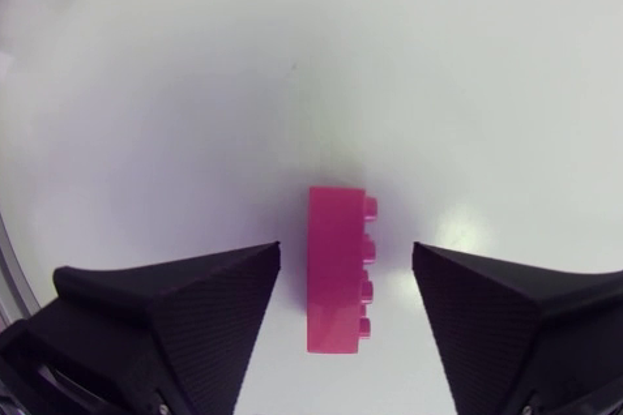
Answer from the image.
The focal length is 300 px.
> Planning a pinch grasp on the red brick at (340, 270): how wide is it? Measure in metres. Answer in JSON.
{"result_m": 0.021}
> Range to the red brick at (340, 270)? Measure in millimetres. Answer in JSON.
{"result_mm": 98}
